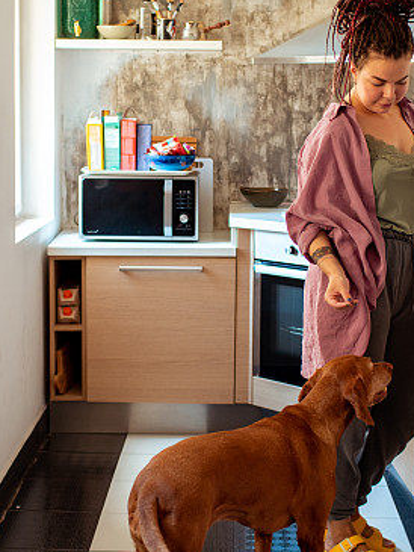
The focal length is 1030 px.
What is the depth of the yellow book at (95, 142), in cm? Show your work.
Edges: (93, 113), (94, 170)
Actual size ≈ 22.9 cm
Apparent size = sqrt((94 - 93)^2 + (170 - 113)^2) = 57 px
Depth = focal length * actual size / apparent size = 1030 * 22.9 / 57 = 413.8 cm
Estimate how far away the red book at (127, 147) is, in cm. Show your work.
Edges: (128, 117), (128, 170)
Actual size ≈ 21.3 cm
Apparent size = 170 - 117 = 53 px
Depth = focal length * actual size / apparent size = 1030 * 21.3 / 53 = 413.9 cm
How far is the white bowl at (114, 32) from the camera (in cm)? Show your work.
Edges: (97, 31), (136, 31)
Actual size ≈ 15.2 cm
Apparent size = 136 - 97 = 39 px
Depth = focal length * actual size / apparent size = 1030 * 15.2 / 39 = 401.4 cm
